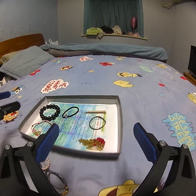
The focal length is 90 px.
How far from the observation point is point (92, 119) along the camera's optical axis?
10.51 inches

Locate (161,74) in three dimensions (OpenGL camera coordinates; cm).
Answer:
(47.3, 17.3, -55.3)

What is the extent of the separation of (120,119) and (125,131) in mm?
37

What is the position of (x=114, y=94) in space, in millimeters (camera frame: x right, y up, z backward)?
(64, 12, -370)

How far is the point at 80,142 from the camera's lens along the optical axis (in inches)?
8.06

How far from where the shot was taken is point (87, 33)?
1.817 metres

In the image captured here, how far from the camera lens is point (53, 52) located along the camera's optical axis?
43.74 inches

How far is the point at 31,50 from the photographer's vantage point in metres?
0.871

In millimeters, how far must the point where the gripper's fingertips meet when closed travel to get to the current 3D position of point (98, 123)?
128

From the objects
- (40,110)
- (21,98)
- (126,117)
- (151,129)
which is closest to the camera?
(151,129)

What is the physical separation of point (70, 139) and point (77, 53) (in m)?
1.125

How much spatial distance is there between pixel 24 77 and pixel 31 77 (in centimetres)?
9.9

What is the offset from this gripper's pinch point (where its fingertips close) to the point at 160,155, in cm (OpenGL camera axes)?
(5.1, -0.6, 8.0)

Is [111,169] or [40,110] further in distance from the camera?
[40,110]

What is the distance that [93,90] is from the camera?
404 millimetres

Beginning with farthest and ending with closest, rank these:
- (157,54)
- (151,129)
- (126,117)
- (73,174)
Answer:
1. (157,54)
2. (126,117)
3. (151,129)
4. (73,174)

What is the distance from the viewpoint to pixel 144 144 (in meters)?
0.077

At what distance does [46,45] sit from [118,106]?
148.8 centimetres

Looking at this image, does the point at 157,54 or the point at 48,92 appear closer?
the point at 48,92

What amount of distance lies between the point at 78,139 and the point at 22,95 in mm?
444

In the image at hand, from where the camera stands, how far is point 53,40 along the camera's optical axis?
173.8cm

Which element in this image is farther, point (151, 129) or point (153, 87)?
point (153, 87)

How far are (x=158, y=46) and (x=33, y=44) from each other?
272.0cm

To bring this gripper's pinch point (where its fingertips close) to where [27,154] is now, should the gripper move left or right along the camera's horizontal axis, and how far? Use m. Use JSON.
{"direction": "left", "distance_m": 0.051}

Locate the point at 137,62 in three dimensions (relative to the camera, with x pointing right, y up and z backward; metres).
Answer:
(0.373, 0.335, -0.783)

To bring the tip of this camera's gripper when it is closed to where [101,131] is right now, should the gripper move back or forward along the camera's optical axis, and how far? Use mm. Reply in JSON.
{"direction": "forward", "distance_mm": 100}

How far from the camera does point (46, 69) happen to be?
28.38 inches
